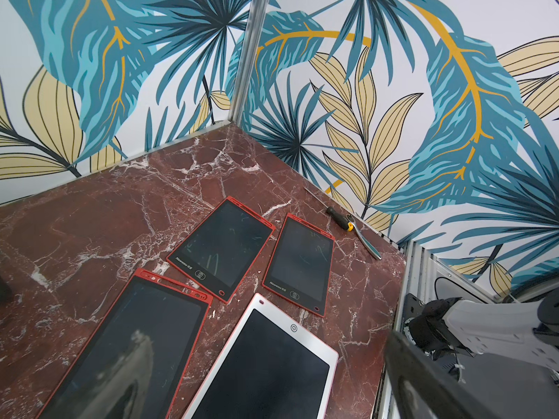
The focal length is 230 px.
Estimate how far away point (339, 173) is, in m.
0.778
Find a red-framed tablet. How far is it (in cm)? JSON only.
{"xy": [122, 376], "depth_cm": 7.6}
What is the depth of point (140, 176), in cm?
55.7
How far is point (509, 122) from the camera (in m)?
0.510
